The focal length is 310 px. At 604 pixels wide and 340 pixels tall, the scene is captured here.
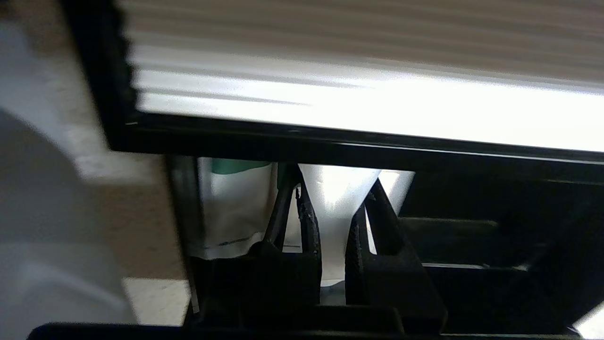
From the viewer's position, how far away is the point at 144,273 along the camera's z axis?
0.21 metres

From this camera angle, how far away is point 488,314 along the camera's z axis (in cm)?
16.7

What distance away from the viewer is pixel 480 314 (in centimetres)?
16.7

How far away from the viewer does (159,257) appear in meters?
0.20

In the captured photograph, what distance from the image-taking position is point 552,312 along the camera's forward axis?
17.4 cm

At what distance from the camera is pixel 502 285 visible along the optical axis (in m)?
0.18

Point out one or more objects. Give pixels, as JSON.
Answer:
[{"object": "small white tube", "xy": [336, 199]}, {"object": "white sachet", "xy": [233, 207]}]

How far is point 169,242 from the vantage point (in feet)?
0.63
